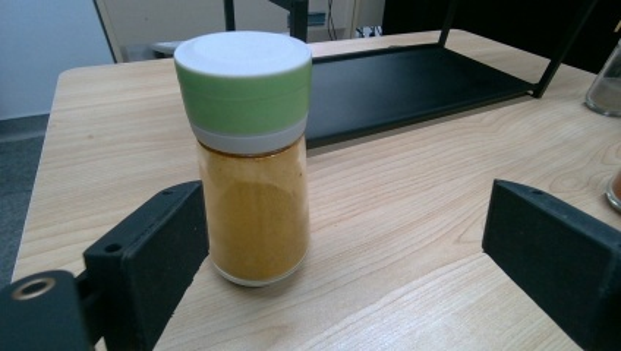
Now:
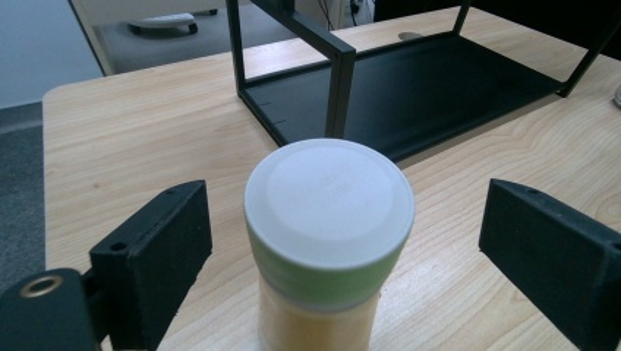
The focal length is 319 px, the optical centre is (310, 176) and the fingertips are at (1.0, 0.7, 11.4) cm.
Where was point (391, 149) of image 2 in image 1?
[363, 123]
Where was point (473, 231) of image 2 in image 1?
[429, 189]
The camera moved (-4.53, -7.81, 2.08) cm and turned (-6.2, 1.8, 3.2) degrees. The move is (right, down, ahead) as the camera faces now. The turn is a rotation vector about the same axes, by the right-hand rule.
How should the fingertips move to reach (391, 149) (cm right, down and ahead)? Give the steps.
Same point in image 1: (363, 123)
Lens distortion: small
With the camera's turn undone = (363, 123) rotated by (6.2, -1.8, -3.2) degrees = (350, 84)
Disparity in y = 84 - 149 = -65 px
Pixels from centre = 84 - 176 = -92 px
Depth = (focal length · move down - pixels from centre · move ahead) / disparity = (319 · (-7.81) - (-92) · 2.08) / (-65) = (-2491.39 - (-191.36)) / (-65) = -2300.03 / (-65) = 35.4 cm
Right of the camera = (x - centre x) · depth / focal length = (391 - 310) · 35.4 / 319 = 9.0 cm
Down from the camera = (y - centre y) · depth / focal length = (149 - 176) · 35.4 / 319 = -3.0 cm
Offset = (right, down, depth) - fingertips = (9.0, -3.0, 35.4) - (1.0, 0.7, 11.4) = (8.0, -3.7, 24.0) cm
Between the fingers? no
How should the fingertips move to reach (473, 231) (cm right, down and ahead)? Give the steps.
Same point in image 1: (429, 189)
Lens distortion: small
With the camera's turn undone = (429, 189) rotated by (6.2, -1.8, -3.2) degrees = (418, 148)
Disparity in y = 148 - 231 = -83 px
Pixels from centre = 148 - 176 = -28 px
Depth = (focal length · move down - pixels from centre · move ahead) / disparity = (319 · (-7.81) - (-28) · 2.08) / (-83) = (-2491.39 - (-58.24)) / (-83) = -2433.15 / (-83) = 29.3 cm
Right of the camera ≈ 15.1 cm
Down from the camera ≈ 5.2 cm
Offset = (right, down, depth) - fingertips = (15.1, 5.2, 29.3) - (1.0, 0.7, 11.4) = (14.1, 4.5, 17.9) cm
Between the fingers? no
